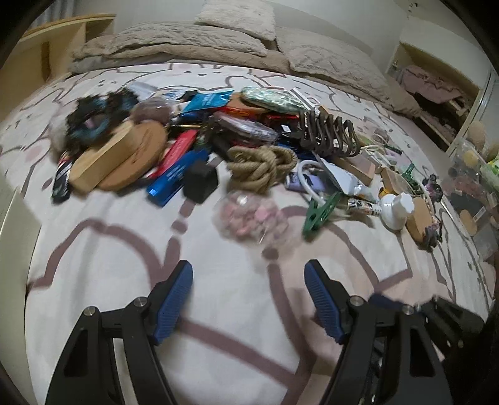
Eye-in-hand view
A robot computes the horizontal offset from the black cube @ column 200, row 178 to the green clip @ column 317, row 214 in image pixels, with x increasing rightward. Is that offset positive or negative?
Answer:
positive
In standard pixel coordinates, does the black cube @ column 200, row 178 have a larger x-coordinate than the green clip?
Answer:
no
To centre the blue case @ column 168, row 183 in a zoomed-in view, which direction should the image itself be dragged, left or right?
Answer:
right
